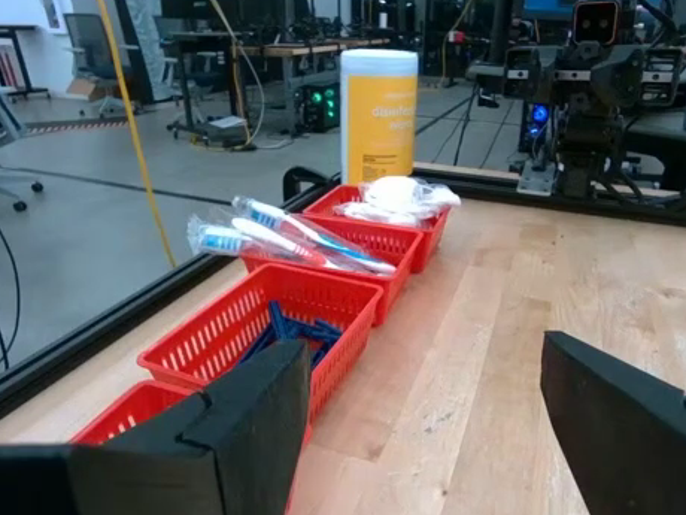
Seen from the camera, the surface at (646, 236) lies at a depth of 0.605 meters.
Taking depth into account, the surface at (428, 332) and the surface at (500, 291) are 0.109 meters apart.
The surface at (227, 60) is farther from the camera than the surface at (428, 332) by 4.224 meters.
The camera sees the surface at (330, 109) at a depth of 4.996 meters.
In this image, the depth of the surface at (328, 79) is roughly 4.995 meters.
The estimated depth of the surface at (628, 30) from the camera is 0.515 meters.
The distance of the surface at (628, 30) from the surface at (328, 79) is about 4.767 meters.
The segment joining the surface at (330, 109) and the surface at (227, 60) has a length of 1.075 meters.
